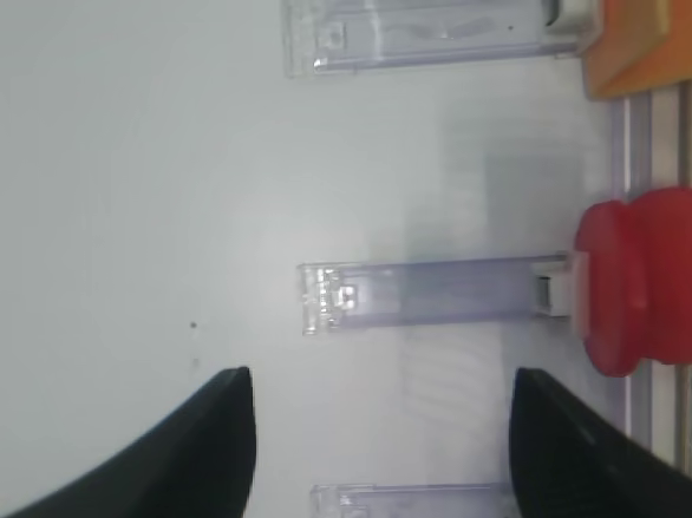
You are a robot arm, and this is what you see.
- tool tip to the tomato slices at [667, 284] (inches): 6.8
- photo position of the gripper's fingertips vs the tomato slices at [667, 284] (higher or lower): lower
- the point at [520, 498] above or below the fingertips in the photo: below
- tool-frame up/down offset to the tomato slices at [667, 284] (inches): down 1.2
